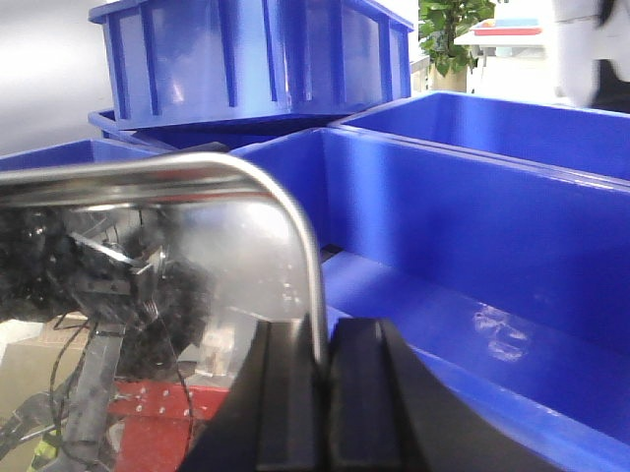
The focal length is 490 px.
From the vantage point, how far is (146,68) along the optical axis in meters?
0.68

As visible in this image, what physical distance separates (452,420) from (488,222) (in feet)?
1.63

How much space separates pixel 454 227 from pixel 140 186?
0.47 metres

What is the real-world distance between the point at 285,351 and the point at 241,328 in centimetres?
7.0

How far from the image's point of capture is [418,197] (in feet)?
1.93

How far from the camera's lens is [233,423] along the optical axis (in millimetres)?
77

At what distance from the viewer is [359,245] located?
0.68m

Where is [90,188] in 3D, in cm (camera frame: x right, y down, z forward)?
(-7.7, -1.2, 16.7)

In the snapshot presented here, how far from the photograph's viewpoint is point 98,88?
95.8cm

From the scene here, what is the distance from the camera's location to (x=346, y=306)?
0.56 meters

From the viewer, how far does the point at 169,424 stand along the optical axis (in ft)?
0.80

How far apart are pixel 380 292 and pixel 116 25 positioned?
52.3 centimetres

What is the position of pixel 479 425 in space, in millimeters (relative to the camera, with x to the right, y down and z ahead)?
(25, 31, 75)

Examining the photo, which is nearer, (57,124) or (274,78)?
(274,78)

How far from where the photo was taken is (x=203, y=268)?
16.4 cm

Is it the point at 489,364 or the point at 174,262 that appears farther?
the point at 489,364
